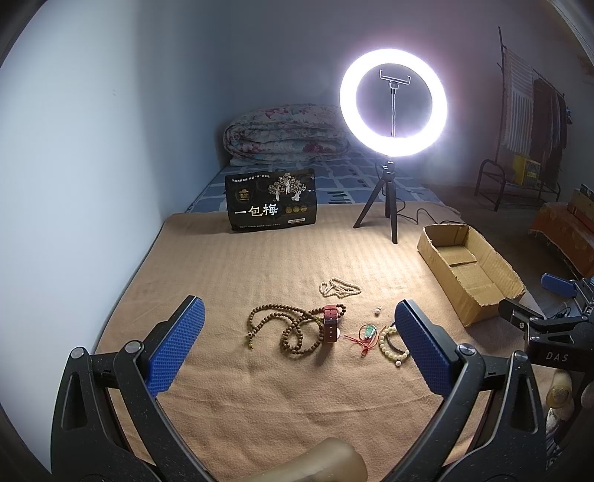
[INFO] breadth of the black printed box seen at (263, 200): 15 cm
[INFO] the tan blanket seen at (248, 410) depth estimate: 23 cm
[INFO] the black printed box seen at (263, 200) measured length: 24 cm
